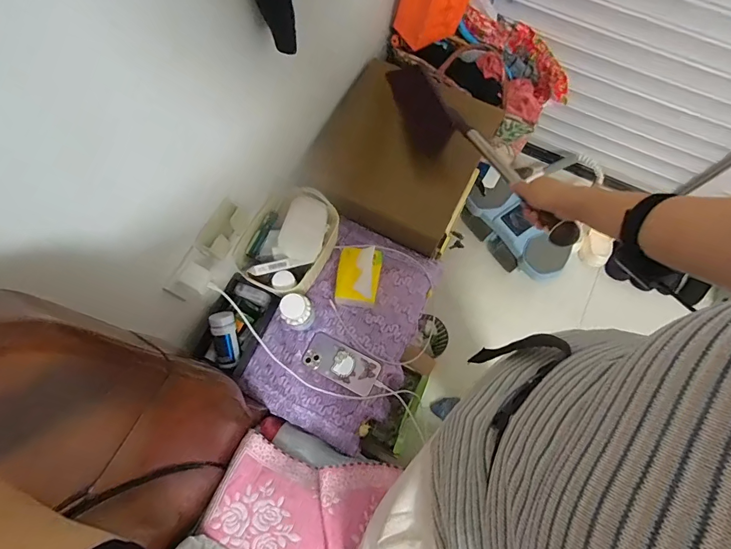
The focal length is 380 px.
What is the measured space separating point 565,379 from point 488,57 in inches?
37.97

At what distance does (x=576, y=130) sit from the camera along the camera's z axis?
1.331 m

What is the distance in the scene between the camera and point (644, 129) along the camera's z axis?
4.009 feet

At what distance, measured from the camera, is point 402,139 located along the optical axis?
1072 mm

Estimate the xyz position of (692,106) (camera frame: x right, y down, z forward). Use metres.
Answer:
(0.935, -0.481, 1.097)

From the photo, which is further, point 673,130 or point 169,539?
point 673,130

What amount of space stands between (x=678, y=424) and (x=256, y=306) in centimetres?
77.5

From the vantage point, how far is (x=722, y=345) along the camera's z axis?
0.192 meters

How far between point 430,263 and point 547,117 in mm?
829

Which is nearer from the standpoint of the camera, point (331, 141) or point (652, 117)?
point (331, 141)

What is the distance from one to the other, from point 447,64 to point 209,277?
0.829m

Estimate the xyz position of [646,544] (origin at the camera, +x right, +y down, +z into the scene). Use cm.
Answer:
(11.7, 11.2, 15.9)

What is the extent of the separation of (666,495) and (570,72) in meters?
1.301

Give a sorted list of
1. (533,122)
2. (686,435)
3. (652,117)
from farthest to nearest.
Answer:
1. (652,117)
2. (533,122)
3. (686,435)

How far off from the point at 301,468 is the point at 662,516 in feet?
2.157

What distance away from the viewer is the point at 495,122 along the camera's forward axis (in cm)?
100.6

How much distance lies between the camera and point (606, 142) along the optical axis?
4.343 feet

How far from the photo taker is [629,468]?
185mm

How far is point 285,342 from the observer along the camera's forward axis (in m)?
0.850

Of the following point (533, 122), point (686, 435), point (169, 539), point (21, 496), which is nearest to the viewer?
point (686, 435)

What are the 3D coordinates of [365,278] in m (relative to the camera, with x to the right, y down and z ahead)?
(0.001, 0.009, 0.797)

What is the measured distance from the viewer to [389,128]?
3.474 ft

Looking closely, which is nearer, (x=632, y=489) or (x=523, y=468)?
(x=632, y=489)
